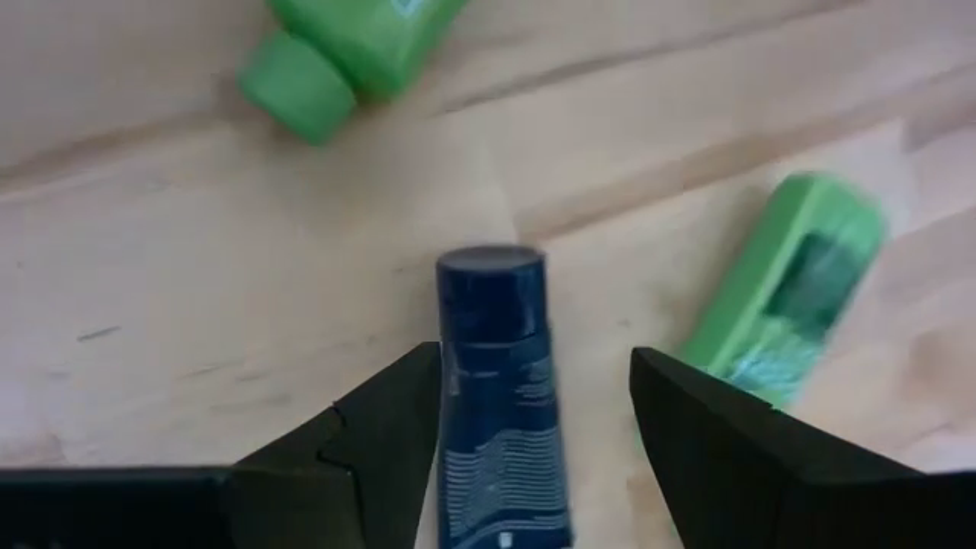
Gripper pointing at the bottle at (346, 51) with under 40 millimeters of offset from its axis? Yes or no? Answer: no
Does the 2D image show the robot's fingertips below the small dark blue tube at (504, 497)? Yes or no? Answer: no
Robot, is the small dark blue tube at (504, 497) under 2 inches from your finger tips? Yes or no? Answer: no
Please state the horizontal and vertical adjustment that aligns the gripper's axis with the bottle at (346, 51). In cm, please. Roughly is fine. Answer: left 4 centimeters, up 7 centimeters
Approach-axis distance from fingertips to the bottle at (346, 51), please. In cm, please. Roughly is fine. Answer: 2 centimeters
